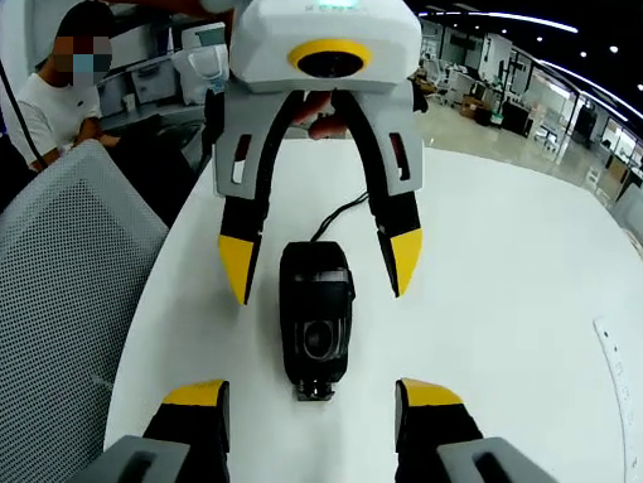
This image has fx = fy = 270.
Along the camera's viewing axis, the spot at pixel (237,415) is 15.8 cm out.
From the camera's viewpoint, the farther of the spot at pixel (473,165) and the spot at pixel (438,78) is the spot at pixel (438,78).
Judging by eye, the spot at pixel (129,83) is 91.6 cm from the camera.
Relative to the camera, the spot at pixel (266,448) sits at a depth of 14.2 cm.
The camera's distance to the spot at pixel (425,331) comes out to 21.8 cm.
From the viewpoint of this photo, the spot at pixel (98,241) is 21.3 cm away.
In the real scene, the spot at pixel (237,415) and the spot at pixel (129,83) are separated by 151.9 cm, point to point.
